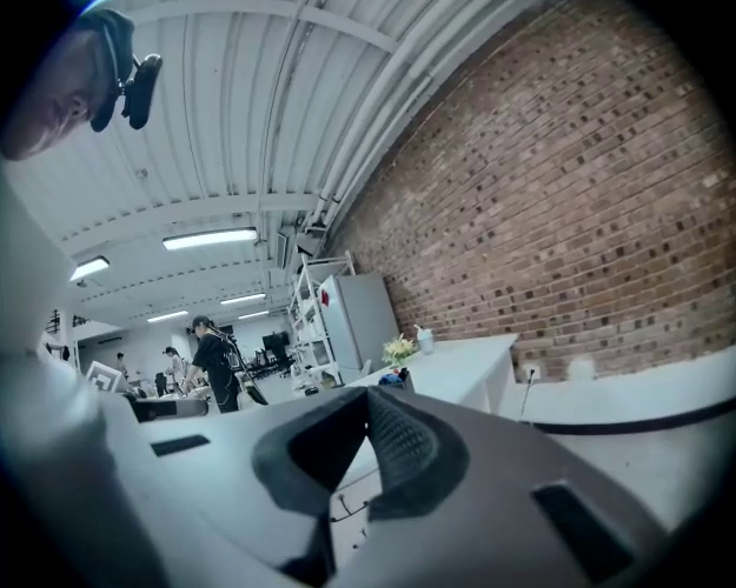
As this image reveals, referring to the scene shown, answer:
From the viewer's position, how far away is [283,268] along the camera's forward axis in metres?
3.475

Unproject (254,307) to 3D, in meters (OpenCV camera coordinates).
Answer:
(-2.791, 0.330, 3.948)

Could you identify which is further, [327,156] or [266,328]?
[266,328]

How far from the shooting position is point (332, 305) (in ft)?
5.282

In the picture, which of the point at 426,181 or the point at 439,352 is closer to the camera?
the point at 439,352

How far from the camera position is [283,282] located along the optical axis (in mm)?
4350

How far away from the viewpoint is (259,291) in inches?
162.47

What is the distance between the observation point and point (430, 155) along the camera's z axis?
45.09 inches

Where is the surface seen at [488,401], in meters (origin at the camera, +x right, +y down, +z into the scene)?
(0.534, 0.478, 0.627)

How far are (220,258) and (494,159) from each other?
4.065 meters

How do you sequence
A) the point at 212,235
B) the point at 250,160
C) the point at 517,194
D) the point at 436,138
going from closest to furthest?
the point at 517,194 → the point at 436,138 → the point at 250,160 → the point at 212,235

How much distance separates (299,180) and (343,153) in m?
0.883

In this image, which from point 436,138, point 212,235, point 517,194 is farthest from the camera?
point 212,235

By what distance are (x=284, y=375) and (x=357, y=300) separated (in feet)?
12.479

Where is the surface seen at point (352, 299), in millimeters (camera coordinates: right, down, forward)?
(-136, 47, 1567)

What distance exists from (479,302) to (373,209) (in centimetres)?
143.0

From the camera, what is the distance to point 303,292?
2.941 meters

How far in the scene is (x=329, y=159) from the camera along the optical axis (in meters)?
1.779

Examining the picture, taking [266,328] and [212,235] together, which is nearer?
[212,235]

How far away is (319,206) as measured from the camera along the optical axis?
6.498 ft

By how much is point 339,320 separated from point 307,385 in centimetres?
249.4

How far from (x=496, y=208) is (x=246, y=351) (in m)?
4.980

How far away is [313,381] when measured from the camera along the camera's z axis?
275.5cm
